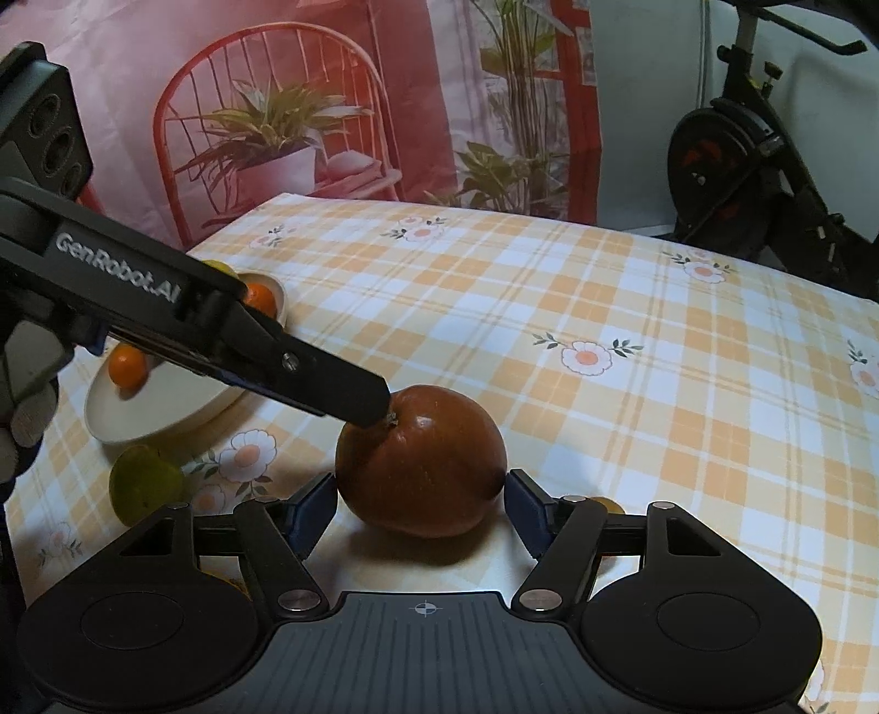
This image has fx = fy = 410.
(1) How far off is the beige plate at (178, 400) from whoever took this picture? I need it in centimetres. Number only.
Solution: 26.9
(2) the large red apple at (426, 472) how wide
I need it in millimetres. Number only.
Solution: 57
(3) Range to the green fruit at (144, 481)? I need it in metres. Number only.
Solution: 0.177
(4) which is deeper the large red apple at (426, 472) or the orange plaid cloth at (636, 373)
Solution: orange plaid cloth
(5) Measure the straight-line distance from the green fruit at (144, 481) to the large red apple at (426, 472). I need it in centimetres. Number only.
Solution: 15.9
